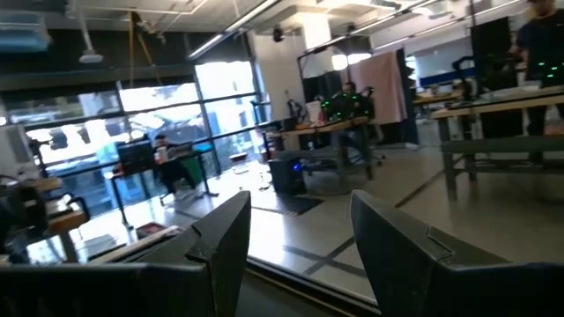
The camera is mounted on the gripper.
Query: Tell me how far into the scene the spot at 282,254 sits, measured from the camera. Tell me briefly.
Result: The depth of the spot at 282,254 is 2.221m.
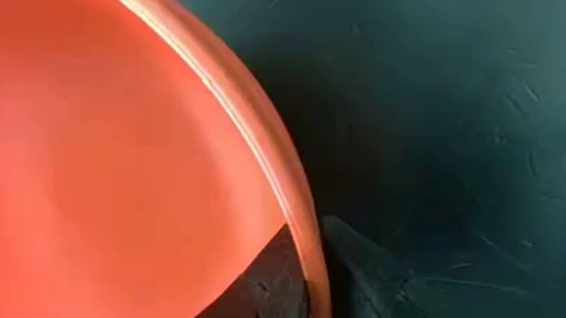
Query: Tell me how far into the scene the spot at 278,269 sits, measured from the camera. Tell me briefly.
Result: The depth of the spot at 278,269 is 0.076m.
